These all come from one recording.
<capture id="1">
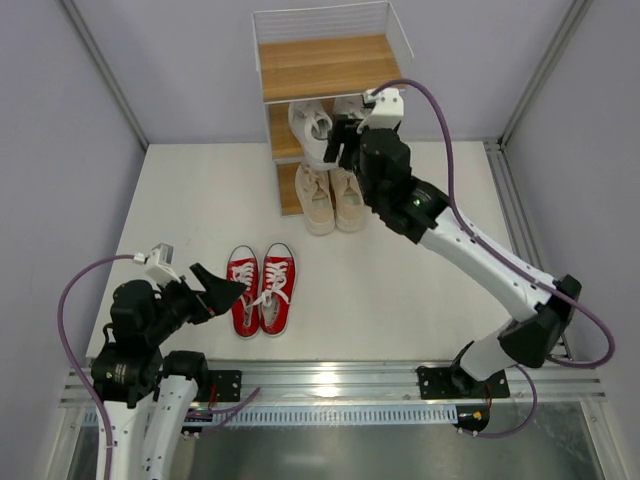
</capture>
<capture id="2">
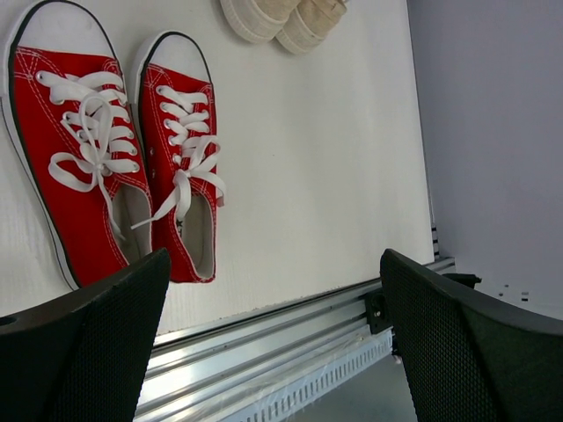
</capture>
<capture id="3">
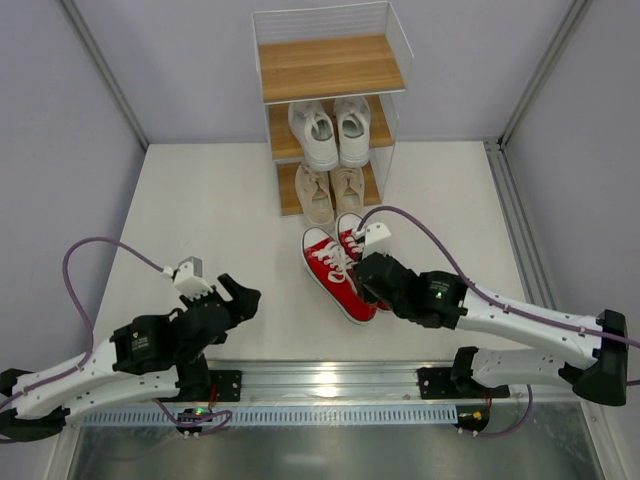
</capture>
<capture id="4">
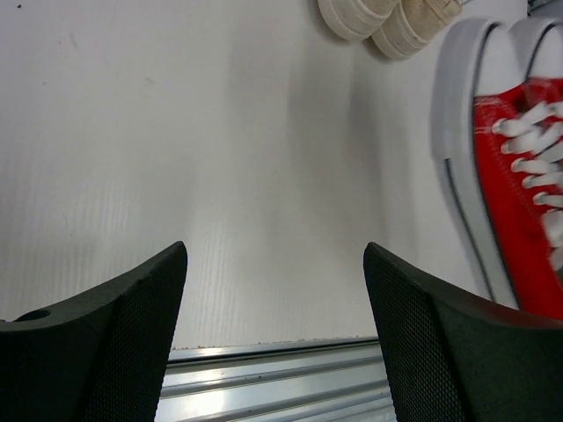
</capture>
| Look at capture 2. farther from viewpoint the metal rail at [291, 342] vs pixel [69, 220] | the metal rail at [291, 342] |
